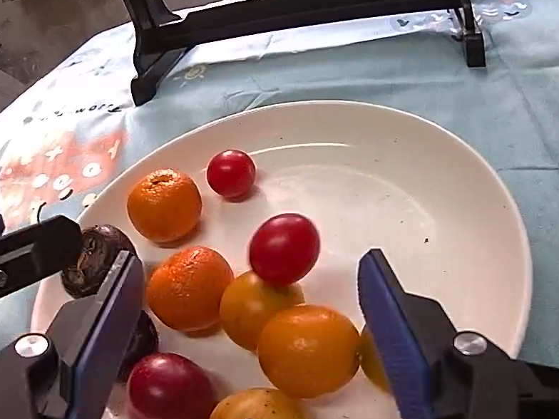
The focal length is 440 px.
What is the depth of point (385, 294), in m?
0.097
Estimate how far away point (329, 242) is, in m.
0.236
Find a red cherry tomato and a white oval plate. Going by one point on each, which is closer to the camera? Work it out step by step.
Red cherry tomato: pixel (284, 247), depth ≈ 17.2 cm
White oval plate: pixel (375, 176), depth ≈ 25.8 cm
Compare the depths: 17.2 < 25.8
Closer: red cherry tomato
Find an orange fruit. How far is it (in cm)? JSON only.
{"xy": [308, 347], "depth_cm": 14.3}
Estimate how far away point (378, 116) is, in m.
0.269
